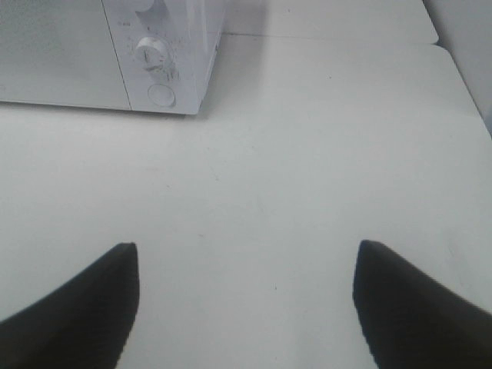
What's the approach distance from the fingertips to the round button @ [161, 95] in cm? Tell me briefly.
The round button @ [161, 95]: 40.7 centimetres.

Estimate how far the round button @ [161, 95] sits to the left or right of the gripper tips. [cm] Tell me briefly.
My estimate is 10.2 centimetres to the left.

